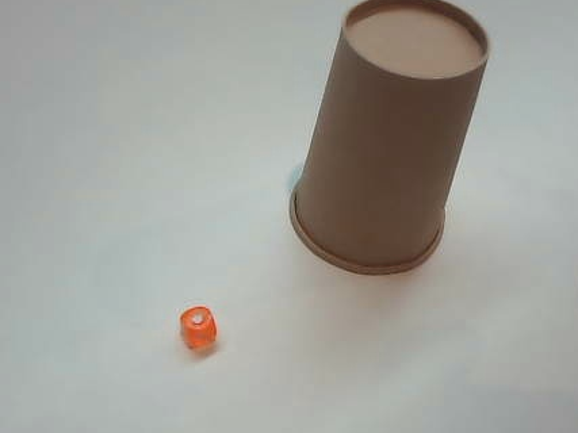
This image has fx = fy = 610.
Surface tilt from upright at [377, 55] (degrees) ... 82
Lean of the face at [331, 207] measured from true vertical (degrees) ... 6
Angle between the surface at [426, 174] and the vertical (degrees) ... 4
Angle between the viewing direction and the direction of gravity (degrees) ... 43
